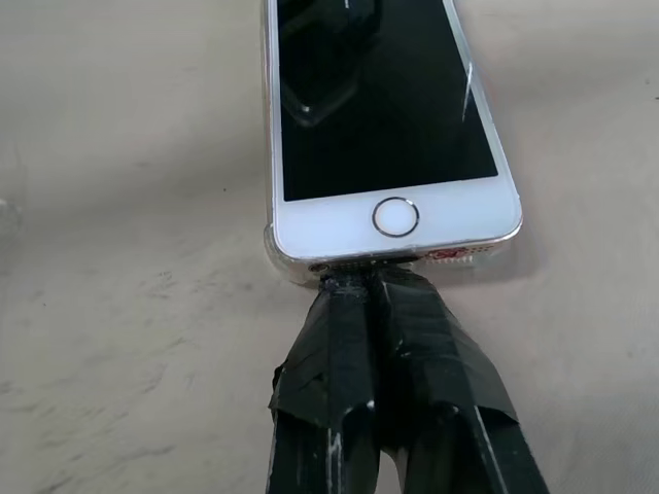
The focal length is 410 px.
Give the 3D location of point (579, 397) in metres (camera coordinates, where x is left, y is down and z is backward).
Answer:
(-0.056, 0.034, -0.089)

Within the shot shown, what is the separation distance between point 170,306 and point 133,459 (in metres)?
0.04

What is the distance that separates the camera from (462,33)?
0.12 meters

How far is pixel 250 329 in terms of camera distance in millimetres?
100

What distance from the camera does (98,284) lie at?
107 mm

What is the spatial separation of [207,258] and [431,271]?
5.8cm

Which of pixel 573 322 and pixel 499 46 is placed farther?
pixel 499 46

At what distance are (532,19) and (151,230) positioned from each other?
0.14 metres

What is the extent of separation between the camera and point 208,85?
12.9 cm

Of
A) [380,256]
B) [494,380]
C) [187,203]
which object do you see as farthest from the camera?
[187,203]

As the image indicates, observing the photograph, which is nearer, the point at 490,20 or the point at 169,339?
the point at 169,339

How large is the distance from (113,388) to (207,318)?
2.7 centimetres

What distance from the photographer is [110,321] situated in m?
0.10

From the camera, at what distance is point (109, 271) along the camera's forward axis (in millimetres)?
108

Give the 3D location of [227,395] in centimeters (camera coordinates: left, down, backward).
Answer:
(2.3, 3.5, -9.4)

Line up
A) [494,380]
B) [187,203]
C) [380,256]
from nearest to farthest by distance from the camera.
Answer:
1. [494,380]
2. [380,256]
3. [187,203]

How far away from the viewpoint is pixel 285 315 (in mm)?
101

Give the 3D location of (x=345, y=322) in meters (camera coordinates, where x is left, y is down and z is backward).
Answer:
(-0.003, 0.013, -0.068)

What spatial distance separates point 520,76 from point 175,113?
4.21 inches

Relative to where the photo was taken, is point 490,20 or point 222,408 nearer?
point 222,408

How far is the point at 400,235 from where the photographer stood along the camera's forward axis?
94 mm

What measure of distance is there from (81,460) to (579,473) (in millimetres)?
108

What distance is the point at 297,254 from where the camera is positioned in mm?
93
